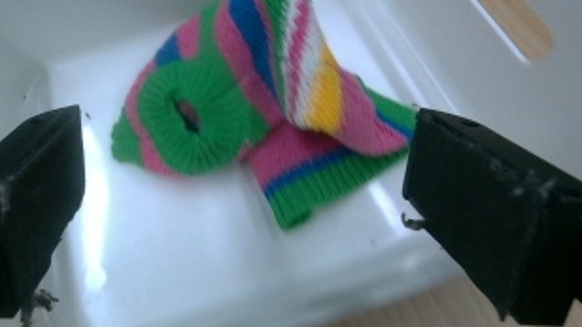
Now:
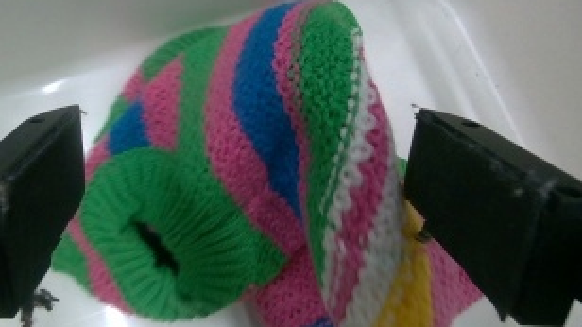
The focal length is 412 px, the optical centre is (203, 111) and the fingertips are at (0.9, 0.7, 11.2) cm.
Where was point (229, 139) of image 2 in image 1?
[231, 37]
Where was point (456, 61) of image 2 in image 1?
[382, 28]
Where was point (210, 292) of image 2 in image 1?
[223, 139]
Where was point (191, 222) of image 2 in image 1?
[208, 89]
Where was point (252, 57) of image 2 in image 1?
out of view
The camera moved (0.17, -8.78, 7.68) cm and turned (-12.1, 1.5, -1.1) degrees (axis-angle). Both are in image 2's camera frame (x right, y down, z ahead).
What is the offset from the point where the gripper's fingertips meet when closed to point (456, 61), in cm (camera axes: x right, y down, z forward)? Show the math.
In image 1: (382, 28)
Lens distortion: small
Without the rotation = (382, 28) rotated by (12.1, -1.5, 1.1) degrees = (383, -63)
Disparity in y = -63 − 61 = -124 px
Pixels from centre = -63 − 111 = -174 px
Depth = (focal length × move down − pixels from centre × move ahead) ÷ disparity = (412 × (-8.78) − (-174) × 7.68) ÷ (-124) = (-3617.36 − (-1336.32)) ÷ (-124) = -2281.04 ÷ (-124) = 18.4 cm
Right of the camera = (x − centre x) × depth ÷ focal length = (456 − 203) × 18.4 ÷ 412 = 11.3 cm
Down from the camera = (y − centre y) × depth ÷ focal length = (61 − 111) × 18.4 ÷ 412 = -2.2 cm
Offset = (right, down, depth) − fingertips = (11.3, -2.2, 18.4) − (0.9, 0.7, 11.2) = (10.4, -2.9, 7.2) cm
Between the fingers? no
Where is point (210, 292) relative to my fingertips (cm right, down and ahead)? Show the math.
In image 1: (223, 139)
Lens distortion: small
Without the rotation = (223, 139) rotated by (12.1, -1.5, 1.1) degrees = (213, 52)
Disparity in y = 52 − 292 = -240 px
Pixels from centre = 52 − 111 = -59 px
Depth = (focal length × move down − pixels from centre × move ahead) ÷ disparity = (412 × (-8.78) − (-59) × 7.68) ÷ (-240) = (-3617.36 − (-453.12)) ÷ (-240) = -3164.24 ÷ (-240) = 13.2 cm
Right of the camera = (x − centre x) × depth ÷ focal length = (210 − 203) × 13.2 ÷ 412 = 0.2 cm
Down from the camera = (y − centre y) × depth ÷ focal length = (292 − 111) × 13.2 ÷ 412 = 5.8 cm
Offset = (right, down, depth) − fingertips = (0.2, 5.8, 13.2) − (0.9, 0.7, 11.2) = (-0.7, 5.1, 2.0) cm
Between the fingers? no
